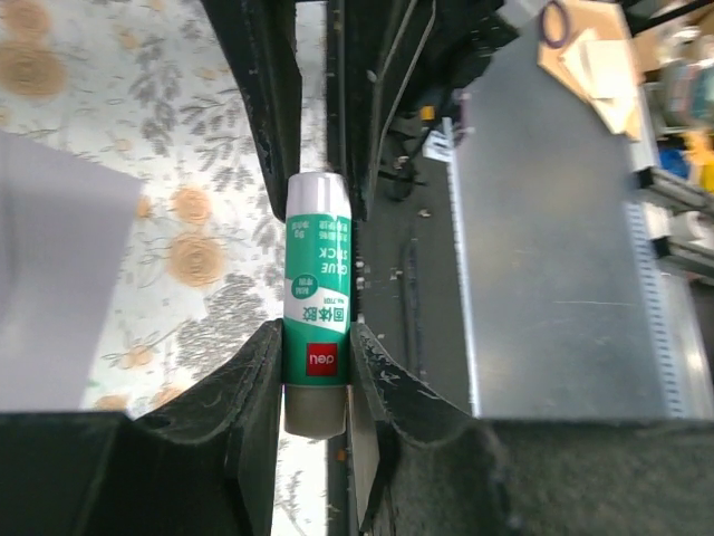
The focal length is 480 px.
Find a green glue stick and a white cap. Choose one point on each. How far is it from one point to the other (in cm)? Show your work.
Green glue stick: pixel (318, 273), depth ≈ 13.3 cm
White cap: pixel (315, 404), depth ≈ 13.0 cm
Gap in the image plane ≈ 3.6 cm
Depth gap = 13.3 - 13.0 = 0.3 cm
Straight-line distance = √(gap in the image plane² + depth gap²) = √(3.6² + 0.3²) = 3.6 cm
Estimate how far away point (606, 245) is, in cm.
62.7
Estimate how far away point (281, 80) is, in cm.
13.6
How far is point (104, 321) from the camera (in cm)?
30.7
